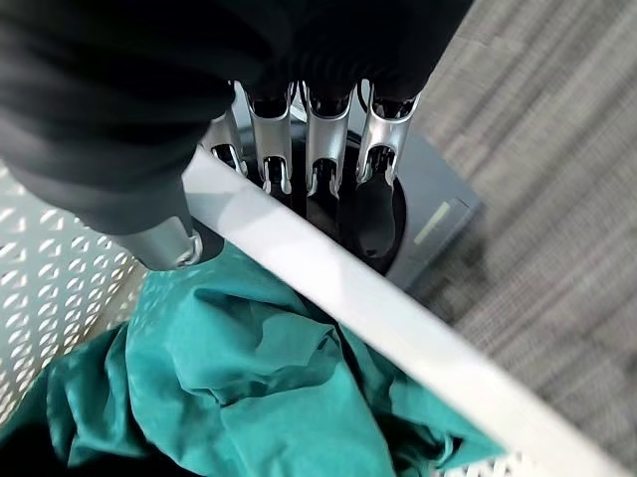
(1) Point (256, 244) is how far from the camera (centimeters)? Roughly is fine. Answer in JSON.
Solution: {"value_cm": 9}
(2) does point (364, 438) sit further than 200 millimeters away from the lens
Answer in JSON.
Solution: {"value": false}
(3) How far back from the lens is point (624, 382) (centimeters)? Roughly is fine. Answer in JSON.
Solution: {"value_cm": 49}
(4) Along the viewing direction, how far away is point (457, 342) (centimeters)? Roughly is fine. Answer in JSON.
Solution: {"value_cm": 9}
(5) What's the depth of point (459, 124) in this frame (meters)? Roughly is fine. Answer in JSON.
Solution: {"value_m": 0.76}
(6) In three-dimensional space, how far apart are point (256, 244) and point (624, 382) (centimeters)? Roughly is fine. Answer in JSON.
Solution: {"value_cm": 70}
